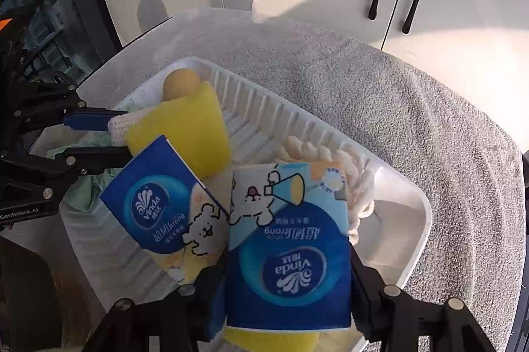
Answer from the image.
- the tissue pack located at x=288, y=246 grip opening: 2.0 inches.
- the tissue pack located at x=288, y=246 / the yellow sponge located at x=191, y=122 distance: 3.9 inches.
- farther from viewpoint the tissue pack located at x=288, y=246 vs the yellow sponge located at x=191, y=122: The yellow sponge.
